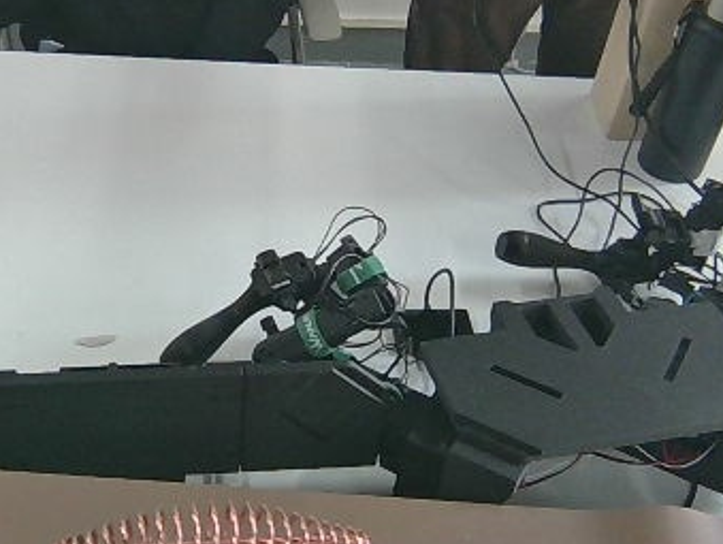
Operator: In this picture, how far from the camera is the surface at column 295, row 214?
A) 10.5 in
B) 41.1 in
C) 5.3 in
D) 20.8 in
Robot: B
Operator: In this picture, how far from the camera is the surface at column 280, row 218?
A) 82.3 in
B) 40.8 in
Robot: B
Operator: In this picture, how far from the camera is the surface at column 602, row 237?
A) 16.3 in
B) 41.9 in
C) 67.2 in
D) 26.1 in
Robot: B
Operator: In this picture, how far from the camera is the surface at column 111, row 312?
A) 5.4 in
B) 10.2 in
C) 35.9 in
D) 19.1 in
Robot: C
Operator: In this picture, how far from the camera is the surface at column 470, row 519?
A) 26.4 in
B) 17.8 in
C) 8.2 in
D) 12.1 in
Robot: A
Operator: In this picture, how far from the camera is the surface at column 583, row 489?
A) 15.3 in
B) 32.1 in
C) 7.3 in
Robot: B
